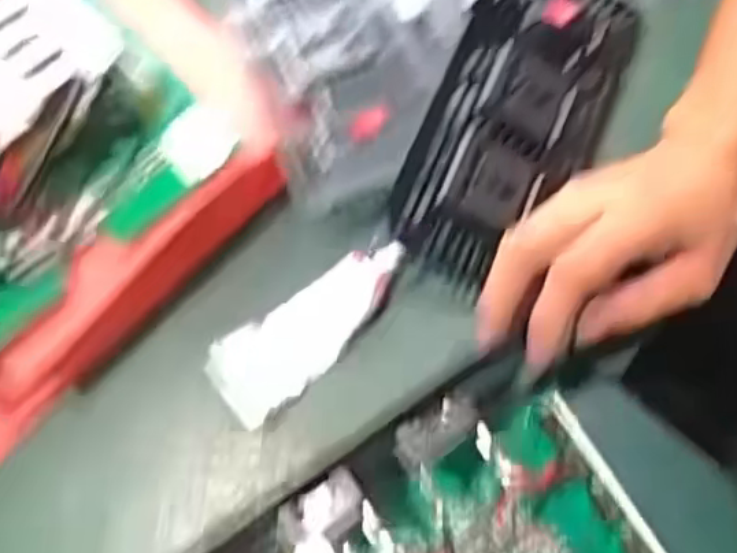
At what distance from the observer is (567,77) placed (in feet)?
1.442

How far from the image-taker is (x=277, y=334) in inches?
17.22

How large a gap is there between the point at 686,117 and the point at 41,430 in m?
0.358

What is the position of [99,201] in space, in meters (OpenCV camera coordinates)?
(-0.124, -0.036, 0.407)

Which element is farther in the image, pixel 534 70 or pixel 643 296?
pixel 534 70

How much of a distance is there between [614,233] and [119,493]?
0.283m

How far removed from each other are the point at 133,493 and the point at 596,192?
11.00 inches

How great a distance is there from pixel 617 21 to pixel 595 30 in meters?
0.016

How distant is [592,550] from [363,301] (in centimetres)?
15.8

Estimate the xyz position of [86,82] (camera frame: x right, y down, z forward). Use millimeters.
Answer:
(-120, -84, 373)

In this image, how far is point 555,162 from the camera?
0.431m

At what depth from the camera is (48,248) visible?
40.2 cm

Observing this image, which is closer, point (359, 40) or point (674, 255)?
point (674, 255)

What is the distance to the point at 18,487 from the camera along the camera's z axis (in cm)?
44.4

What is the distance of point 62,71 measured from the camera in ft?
1.209

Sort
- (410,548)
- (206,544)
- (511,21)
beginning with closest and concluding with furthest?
(206,544) → (410,548) → (511,21)

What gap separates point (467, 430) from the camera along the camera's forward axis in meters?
0.350

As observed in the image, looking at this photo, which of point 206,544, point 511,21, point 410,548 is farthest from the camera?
point 511,21

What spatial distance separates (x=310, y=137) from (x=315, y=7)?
75 millimetres

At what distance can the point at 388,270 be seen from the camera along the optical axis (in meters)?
0.423

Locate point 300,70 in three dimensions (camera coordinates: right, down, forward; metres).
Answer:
(-0.035, -0.107, 0.436)

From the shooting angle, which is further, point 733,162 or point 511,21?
point 511,21

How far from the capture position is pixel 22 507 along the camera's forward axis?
0.444 m
